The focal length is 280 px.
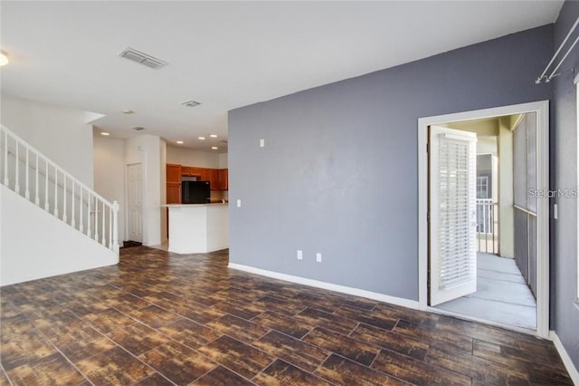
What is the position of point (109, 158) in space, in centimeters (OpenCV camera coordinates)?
(-463, -89, 713)

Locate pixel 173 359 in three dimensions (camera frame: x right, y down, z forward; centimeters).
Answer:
(-88, 126, 211)

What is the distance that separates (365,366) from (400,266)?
1.38 meters

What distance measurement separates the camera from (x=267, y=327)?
2.62m

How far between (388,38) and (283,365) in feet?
9.60

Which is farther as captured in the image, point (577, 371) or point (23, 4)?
point (23, 4)

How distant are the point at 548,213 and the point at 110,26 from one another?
13.3 feet

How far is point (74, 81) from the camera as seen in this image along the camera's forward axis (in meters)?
3.57

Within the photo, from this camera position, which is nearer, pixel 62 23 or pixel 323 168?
pixel 62 23

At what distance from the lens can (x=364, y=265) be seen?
3377 millimetres

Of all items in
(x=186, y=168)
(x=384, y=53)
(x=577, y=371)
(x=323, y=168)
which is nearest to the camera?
(x=577, y=371)

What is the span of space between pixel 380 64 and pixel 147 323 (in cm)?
364

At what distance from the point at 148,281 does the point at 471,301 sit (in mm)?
4252

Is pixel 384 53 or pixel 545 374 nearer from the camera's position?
pixel 545 374

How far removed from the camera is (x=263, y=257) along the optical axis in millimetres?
4387

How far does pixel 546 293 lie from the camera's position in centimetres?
236

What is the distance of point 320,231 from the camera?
12.3 ft

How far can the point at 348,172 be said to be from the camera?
351 cm

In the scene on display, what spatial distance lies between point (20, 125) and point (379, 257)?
5.93 m

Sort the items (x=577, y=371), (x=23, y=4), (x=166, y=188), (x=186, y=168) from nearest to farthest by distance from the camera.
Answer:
(x=577, y=371) → (x=23, y=4) → (x=166, y=188) → (x=186, y=168)

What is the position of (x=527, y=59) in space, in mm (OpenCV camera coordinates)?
(2112, -1182, 2463)

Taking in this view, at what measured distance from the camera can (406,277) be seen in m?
3.08

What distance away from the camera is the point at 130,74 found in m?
3.37
